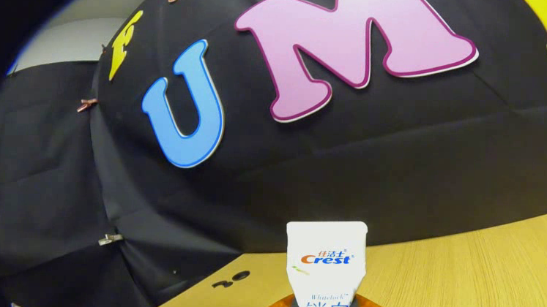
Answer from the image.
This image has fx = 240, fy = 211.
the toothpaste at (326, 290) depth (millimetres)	103
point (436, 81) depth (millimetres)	275
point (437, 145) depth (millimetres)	297
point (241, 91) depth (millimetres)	458
